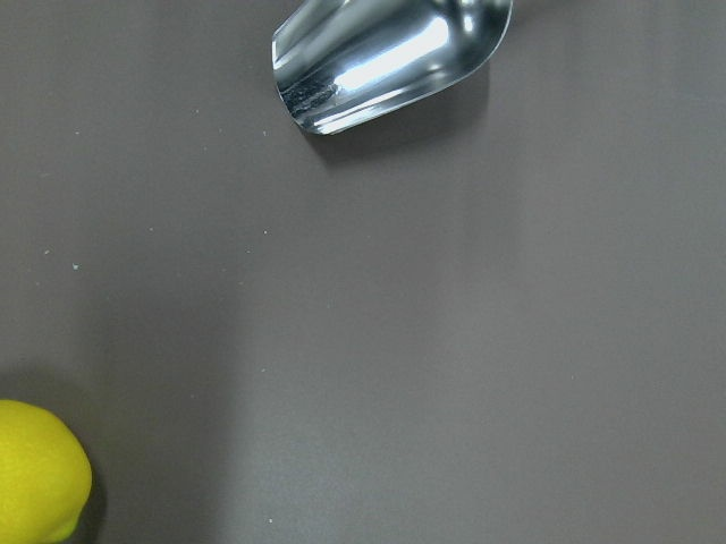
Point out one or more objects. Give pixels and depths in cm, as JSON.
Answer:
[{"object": "metal scoop", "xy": [386, 62], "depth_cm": 31.4}]

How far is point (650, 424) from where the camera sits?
0.345 metres

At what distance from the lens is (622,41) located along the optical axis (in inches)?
13.68

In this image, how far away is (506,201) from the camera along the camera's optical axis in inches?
13.44

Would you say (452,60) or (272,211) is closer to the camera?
(452,60)

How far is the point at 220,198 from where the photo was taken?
1.086 feet

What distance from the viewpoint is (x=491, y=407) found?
0.339 metres

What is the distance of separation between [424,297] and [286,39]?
0.590 feet

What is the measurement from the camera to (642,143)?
347mm

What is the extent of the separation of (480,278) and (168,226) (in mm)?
201

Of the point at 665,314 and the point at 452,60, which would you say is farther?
the point at 665,314

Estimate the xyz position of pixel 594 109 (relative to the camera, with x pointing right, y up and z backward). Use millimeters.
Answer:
(152, 106, -346)

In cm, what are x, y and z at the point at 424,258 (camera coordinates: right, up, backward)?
(3.9, 0.7, -33.8)

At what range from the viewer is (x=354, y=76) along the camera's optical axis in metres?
0.316

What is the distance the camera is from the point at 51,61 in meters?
0.326

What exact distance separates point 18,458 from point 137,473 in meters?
0.073

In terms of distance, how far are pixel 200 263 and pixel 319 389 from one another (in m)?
0.109
